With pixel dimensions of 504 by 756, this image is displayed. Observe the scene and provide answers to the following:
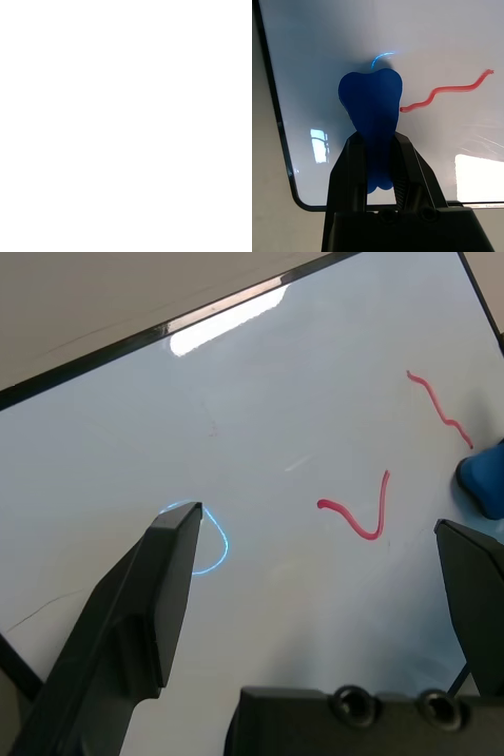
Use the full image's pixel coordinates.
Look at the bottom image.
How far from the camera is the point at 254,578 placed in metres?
0.166

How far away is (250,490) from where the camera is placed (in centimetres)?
17.0

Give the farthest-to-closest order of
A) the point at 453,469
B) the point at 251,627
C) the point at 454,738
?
the point at 453,469 → the point at 251,627 → the point at 454,738

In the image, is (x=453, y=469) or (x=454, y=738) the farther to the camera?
(x=453, y=469)

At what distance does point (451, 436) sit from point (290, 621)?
5.88 inches

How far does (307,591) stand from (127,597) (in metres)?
0.108

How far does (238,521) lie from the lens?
16.6cm

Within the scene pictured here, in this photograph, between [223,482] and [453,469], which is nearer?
[223,482]

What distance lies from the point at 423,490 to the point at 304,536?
0.083 meters

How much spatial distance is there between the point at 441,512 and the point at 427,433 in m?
0.045

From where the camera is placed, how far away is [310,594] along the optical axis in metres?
0.177

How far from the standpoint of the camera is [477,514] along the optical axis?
238mm

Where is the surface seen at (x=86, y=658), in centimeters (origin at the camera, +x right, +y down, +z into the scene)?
(-2.7, 2.5, 6.9)

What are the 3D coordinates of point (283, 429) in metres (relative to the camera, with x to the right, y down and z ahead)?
(0.014, -0.032, 0.181)

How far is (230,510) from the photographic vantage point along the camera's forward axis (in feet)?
0.540

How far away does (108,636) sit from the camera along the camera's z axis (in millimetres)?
73

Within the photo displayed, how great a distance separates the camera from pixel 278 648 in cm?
16.7

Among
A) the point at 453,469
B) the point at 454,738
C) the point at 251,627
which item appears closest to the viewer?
the point at 454,738

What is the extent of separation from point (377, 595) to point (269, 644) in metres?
0.061

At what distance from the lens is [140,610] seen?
3.08 inches

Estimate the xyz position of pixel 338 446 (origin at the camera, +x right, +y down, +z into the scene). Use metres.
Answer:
(0.041, -0.027, 0.195)

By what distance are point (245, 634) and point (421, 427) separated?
0.148m

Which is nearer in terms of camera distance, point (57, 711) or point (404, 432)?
point (57, 711)
